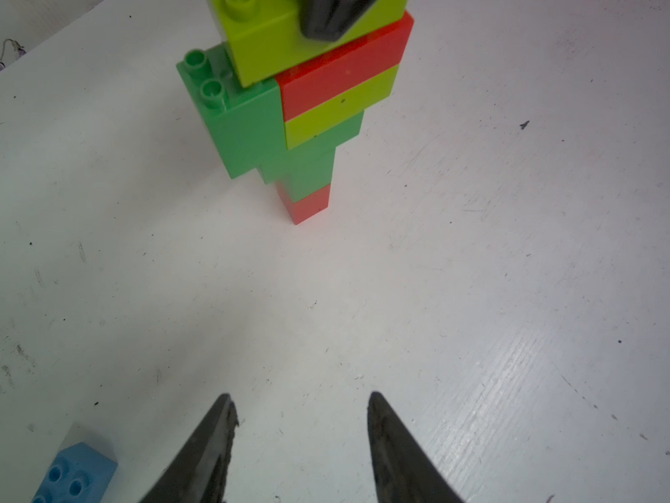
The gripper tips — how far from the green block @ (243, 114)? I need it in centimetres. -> About 9.8 cm from the green block @ (243, 114).
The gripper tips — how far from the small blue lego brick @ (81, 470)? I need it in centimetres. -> About 17.5 cm from the small blue lego brick @ (81, 470).
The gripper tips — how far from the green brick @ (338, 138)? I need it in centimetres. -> About 12.3 cm from the green brick @ (338, 138).
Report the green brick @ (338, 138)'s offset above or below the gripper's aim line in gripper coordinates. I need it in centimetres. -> The TCP, moving up or down in the gripper's own frame to center on the green brick @ (338, 138), needs to go 6.8 cm up.
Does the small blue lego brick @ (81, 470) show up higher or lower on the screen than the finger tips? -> The small blue lego brick @ (81, 470) is lower in the camera image.
